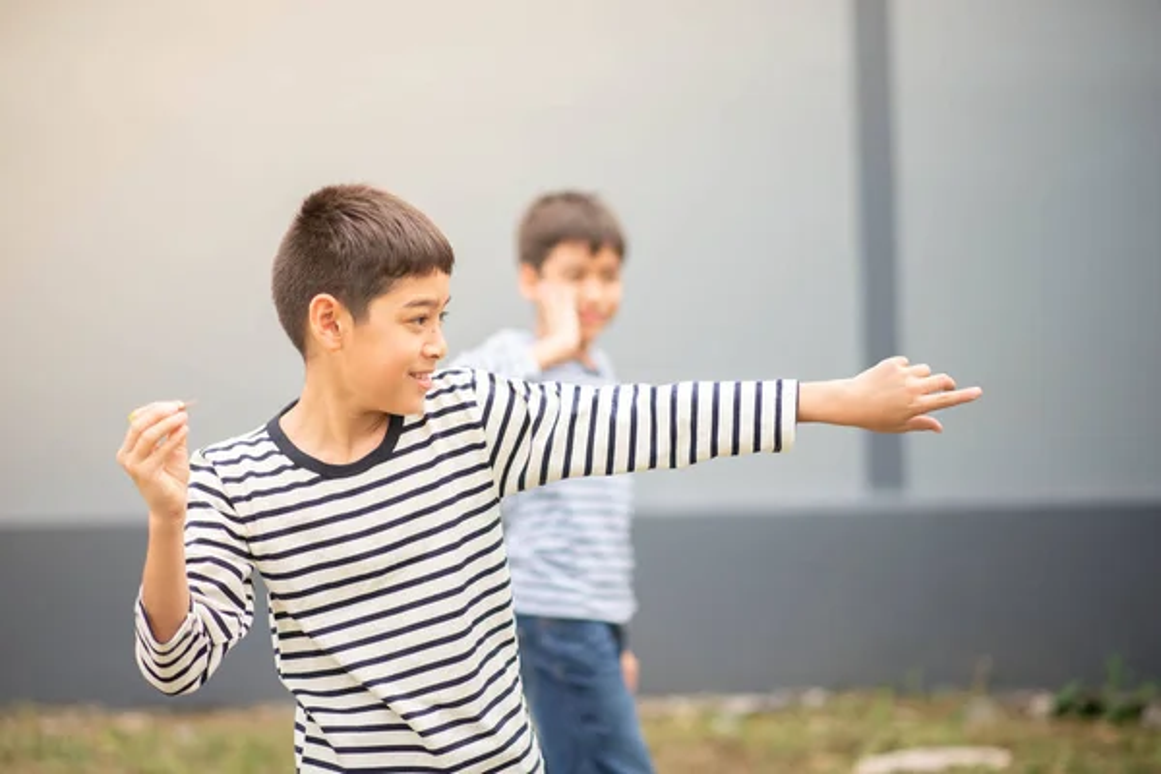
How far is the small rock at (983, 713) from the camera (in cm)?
968.7
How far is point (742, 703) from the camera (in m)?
10.086
